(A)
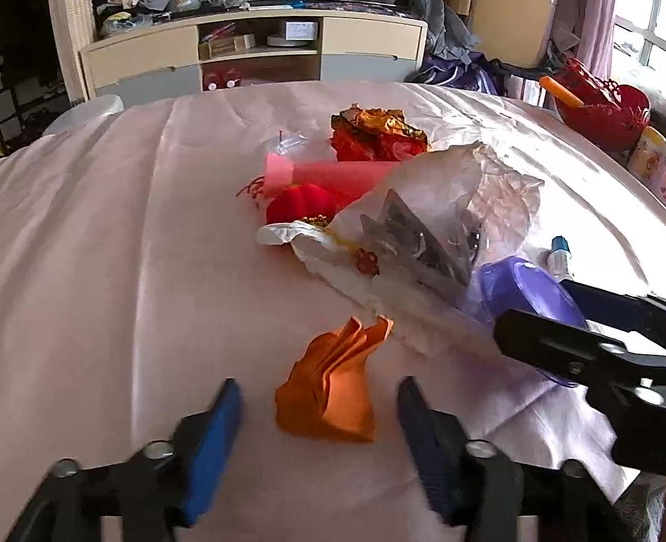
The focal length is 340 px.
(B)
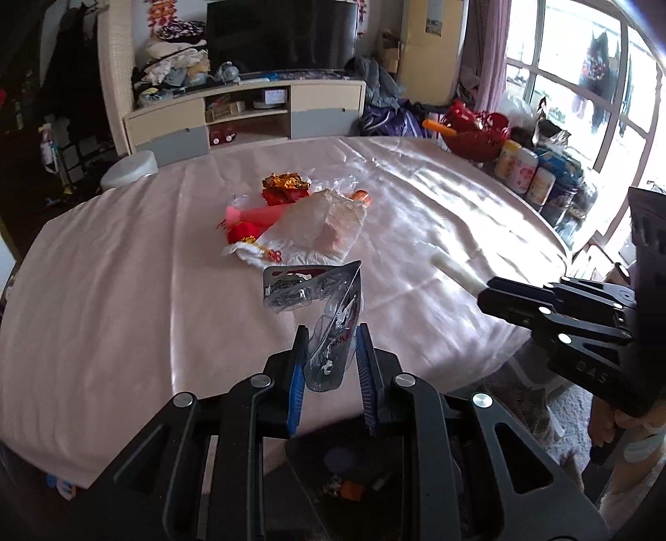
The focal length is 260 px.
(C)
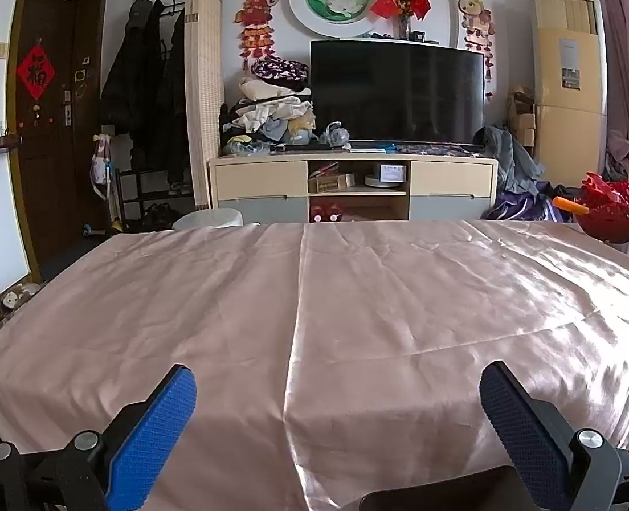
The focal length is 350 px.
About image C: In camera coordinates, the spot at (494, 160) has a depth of 160 cm.
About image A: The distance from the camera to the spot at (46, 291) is 14 cm.
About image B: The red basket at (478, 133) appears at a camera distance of 48 cm.
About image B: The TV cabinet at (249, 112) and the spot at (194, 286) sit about 147 cm from each other.
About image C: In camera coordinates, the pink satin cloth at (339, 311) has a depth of 37 cm.
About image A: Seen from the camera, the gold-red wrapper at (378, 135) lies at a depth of 19 cm.
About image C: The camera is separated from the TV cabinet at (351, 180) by 181 cm.
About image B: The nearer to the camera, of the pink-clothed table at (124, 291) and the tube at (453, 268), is the tube.
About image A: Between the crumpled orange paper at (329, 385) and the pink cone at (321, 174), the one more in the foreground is the crumpled orange paper.
